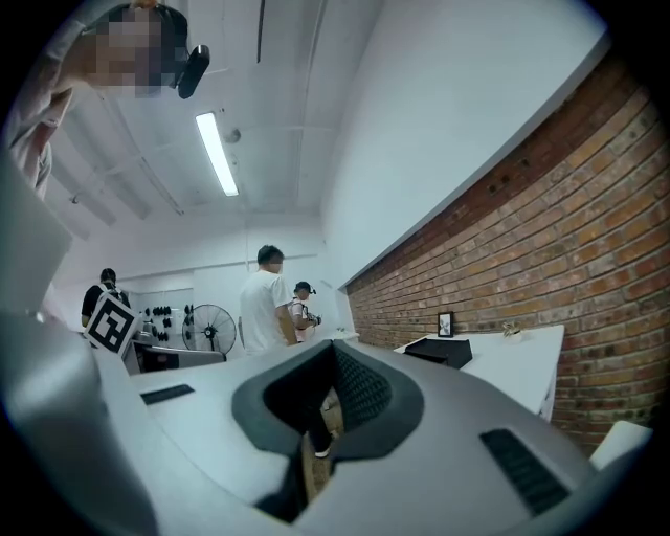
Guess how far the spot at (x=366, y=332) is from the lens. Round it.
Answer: Approximately 200 cm.
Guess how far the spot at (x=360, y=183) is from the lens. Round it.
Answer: Approximately 137 cm.
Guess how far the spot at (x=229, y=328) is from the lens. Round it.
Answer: Approximately 190 cm.
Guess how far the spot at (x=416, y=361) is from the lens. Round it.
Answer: Approximately 7 cm.
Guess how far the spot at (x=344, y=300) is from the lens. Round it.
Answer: Approximately 258 cm.
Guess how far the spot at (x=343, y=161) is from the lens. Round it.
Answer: Approximately 164 cm.
